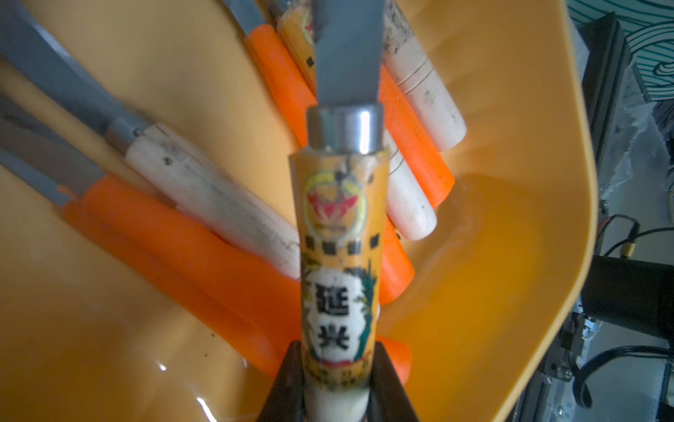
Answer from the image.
So how far away from us is the spot at pixel (510, 53) in this picture?
Answer:
roughly 13.2 cm
Say the depth of the spot at pixel (481, 55).
Answer:
roughly 14.1 cm
What's the 3D distance the spot at pixel (137, 156) to the spot at pixel (177, 153)?
Answer:
roughly 1.3 cm
Estimate the distance that separates the spot at pixel (200, 32) and the spot at pixel (456, 164).
Answer:
roughly 17.2 cm
Who is nearer to the camera, the spot at pixel (456, 164) or the spot at pixel (177, 153)?
Answer:
the spot at pixel (177, 153)
What depth would a depth sensor at the camera report for the spot at pixel (200, 32)?
Answer:
roughly 10.7 cm
